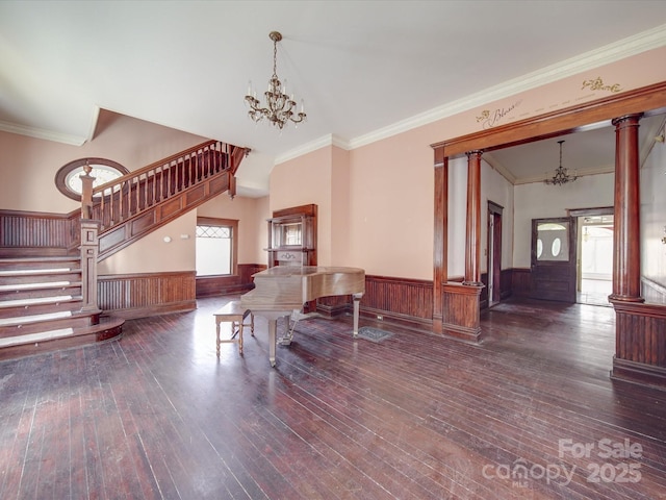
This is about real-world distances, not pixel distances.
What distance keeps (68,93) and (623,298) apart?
284 inches

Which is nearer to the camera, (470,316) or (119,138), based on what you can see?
(470,316)

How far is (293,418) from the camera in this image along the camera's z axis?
2.10 meters

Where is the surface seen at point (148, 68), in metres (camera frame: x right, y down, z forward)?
(-2.18, -2.14, 3.19)

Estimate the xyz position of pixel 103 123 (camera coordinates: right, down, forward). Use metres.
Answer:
(-4.60, -2.54, 5.42)

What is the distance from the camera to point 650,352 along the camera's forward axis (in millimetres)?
2623

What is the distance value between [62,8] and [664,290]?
7.20 metres

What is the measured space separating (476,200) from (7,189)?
25.5ft

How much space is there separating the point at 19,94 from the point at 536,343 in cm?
807

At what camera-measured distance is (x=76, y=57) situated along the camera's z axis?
9.93ft

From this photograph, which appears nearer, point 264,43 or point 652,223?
point 264,43

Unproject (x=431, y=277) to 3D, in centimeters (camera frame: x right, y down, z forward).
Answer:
(154, 43, 422)

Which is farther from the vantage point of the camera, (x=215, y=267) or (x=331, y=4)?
(x=215, y=267)

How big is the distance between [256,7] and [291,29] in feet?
1.17

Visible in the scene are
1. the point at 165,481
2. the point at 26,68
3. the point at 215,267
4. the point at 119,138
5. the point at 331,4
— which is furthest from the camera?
the point at 215,267

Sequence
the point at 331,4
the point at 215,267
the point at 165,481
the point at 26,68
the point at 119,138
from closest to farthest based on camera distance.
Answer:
the point at 165,481
the point at 331,4
the point at 26,68
the point at 119,138
the point at 215,267

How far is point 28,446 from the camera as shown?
178cm

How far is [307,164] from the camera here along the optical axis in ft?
18.0

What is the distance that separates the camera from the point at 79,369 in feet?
9.53

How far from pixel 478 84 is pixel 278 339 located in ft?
14.1

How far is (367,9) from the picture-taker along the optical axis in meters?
2.36

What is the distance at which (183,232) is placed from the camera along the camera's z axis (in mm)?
5590

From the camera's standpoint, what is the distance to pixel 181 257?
18.4 feet
